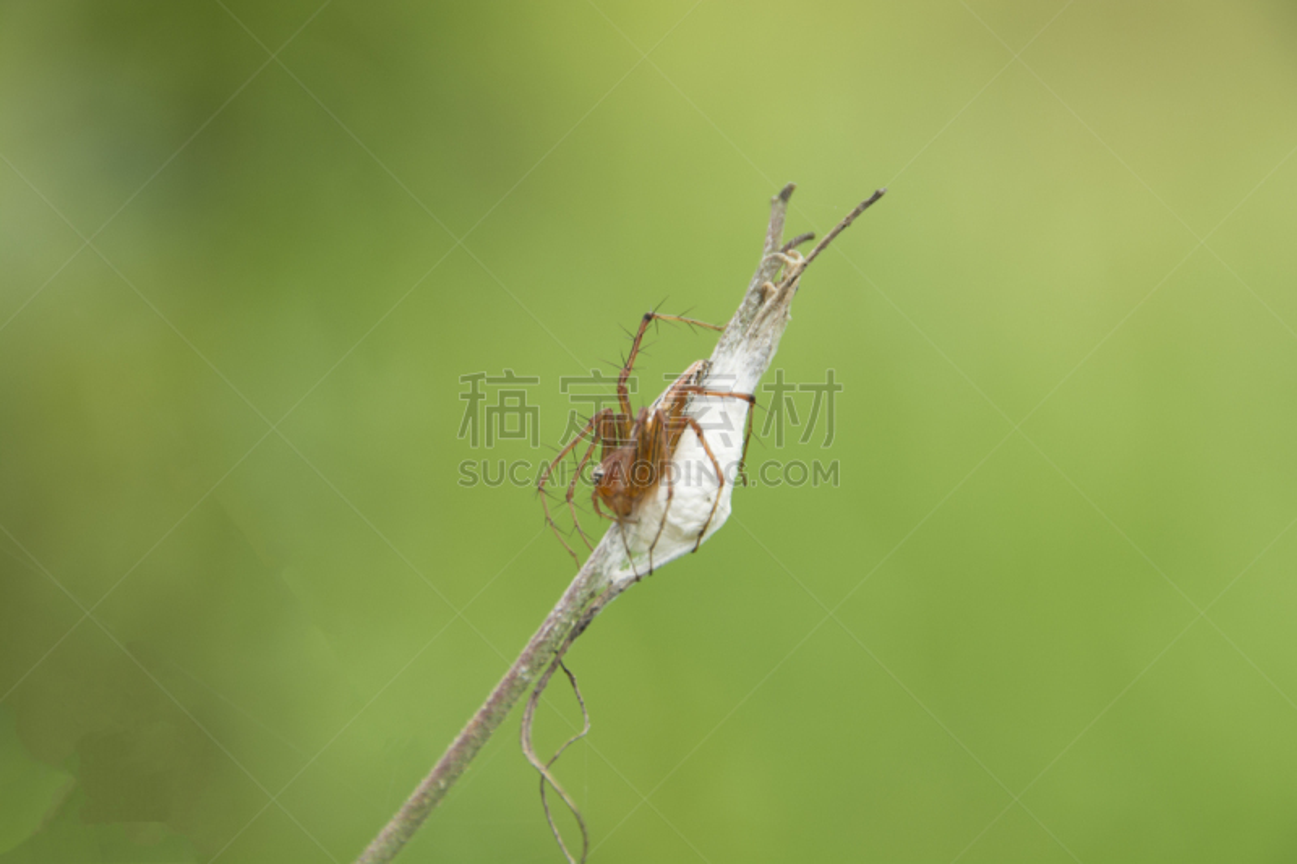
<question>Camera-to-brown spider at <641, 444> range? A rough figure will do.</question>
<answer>2 in.</answer>
